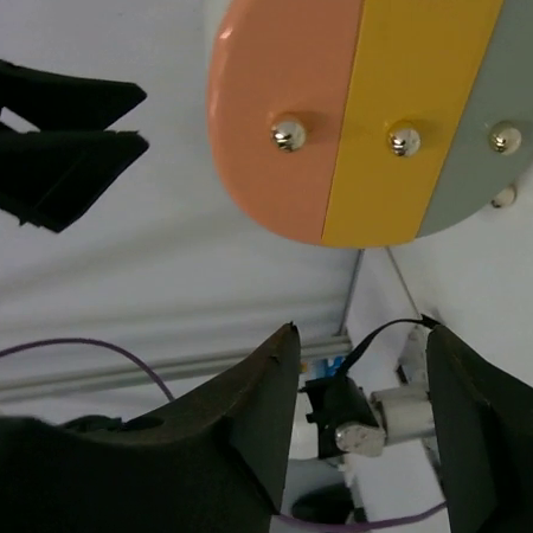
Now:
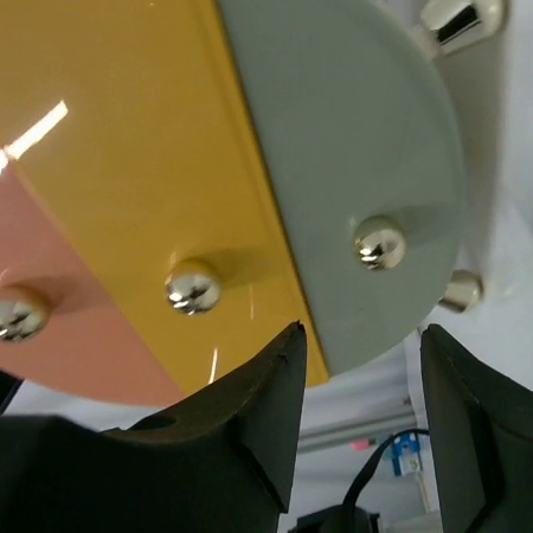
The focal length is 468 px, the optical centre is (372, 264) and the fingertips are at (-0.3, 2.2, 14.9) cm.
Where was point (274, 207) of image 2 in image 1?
[467, 99]
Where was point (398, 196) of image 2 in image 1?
[525, 110]
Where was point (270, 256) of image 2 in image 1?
[443, 133]
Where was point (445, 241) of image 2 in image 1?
[529, 148]
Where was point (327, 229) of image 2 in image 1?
[481, 122]
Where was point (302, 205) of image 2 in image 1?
[480, 102]
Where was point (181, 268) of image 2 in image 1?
[400, 125]
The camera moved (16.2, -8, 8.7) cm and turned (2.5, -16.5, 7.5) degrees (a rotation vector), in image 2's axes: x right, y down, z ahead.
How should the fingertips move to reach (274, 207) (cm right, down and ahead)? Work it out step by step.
In image 1: (467, 99)
Lens distortion: small
With the camera's turn undone = (467, 99) rotated by (-2.5, 16.5, -7.5) degrees = (593, 85)
Disparity in x = 593 - 274 = 319 px
Pixels from centre = 593 - 372 = 221 px
Depth = (focal length * move right - pixels from centre * move ahead) / disparity = (468 * 16.2 - 221 * 8.7) / 319 = (7581.6 - 1922.7) / 319 = 5658.9 / 319 = 17.7 cm
Right of the camera = (x - centre x) * depth / focal length = (274 - 372) * 17.7 / 468 = -3.7 cm
Down from the camera = (y - centre y) * depth / focal length = (207 - 264) * 17.7 / 468 = -2.2 cm
Offset = (right, down, depth) - fingertips = (-3.7, -2.2, 17.7) - (-0.3, 2.2, 14.9) = (-3.4, -4.4, 2.8) cm
Between the fingers? no
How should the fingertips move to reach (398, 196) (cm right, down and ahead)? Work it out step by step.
In image 1: (525, 110)
Lens distortion: small
With the camera's turn undone = (525, 110) rotated by (-2.5, 16.5, -7.5) degrees = (666, 81)
Disparity in x = 666 - 398 = 268 px
Pixels from centre = 666 - 372 = 294 px
Depth = (focal length * move right - pixels from centre * move ahead) / disparity = (468 * 16.2 - 294 * 8.7) / 268 = (7581.6 - 2557.8) / 268 = 5023.8 / 268 = 18.7 cm
Right of the camera = (x - centre x) * depth / focal length = (398 - 372) * 18.7 / 468 = 1.0 cm
Down from the camera = (y - centre y) * depth / focal length = (196 - 264) * 18.7 / 468 = -2.7 cm
Offset = (right, down, depth) - fingertips = (1.0, -2.7, 18.7) - (-0.3, 2.2, 14.9) = (1.3, -4.9, 3.8) cm
Between the fingers? no
